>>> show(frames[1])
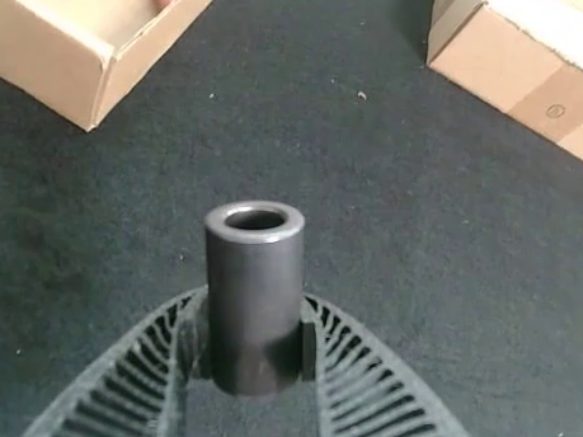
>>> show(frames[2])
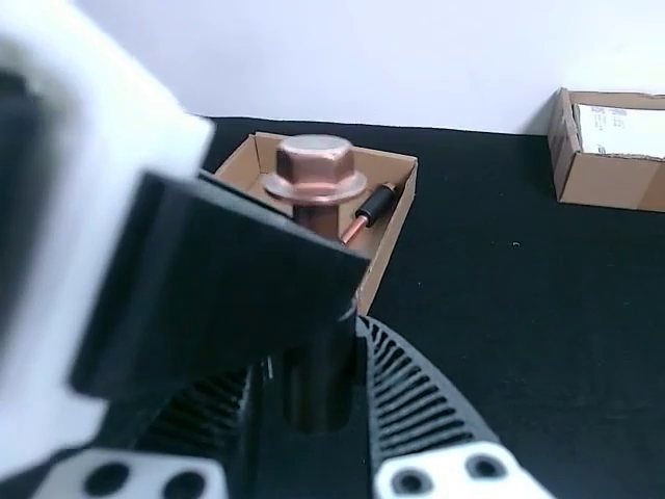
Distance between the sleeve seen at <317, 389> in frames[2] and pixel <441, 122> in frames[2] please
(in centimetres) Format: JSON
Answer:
{"answer_cm": 42.4}
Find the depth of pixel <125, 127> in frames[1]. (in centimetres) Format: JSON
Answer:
{"answer_cm": 23.6}
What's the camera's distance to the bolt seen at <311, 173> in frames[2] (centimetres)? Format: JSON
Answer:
{"answer_cm": 9.8}
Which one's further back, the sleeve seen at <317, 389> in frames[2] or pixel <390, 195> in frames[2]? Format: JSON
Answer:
{"answer": "pixel <390, 195> in frames[2]"}
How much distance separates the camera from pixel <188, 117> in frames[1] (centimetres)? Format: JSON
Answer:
{"answer_cm": 25.4}
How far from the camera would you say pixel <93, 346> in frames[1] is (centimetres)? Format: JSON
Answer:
{"answer_cm": 18.7}
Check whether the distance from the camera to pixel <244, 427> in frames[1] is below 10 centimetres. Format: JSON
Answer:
{"answer": false}
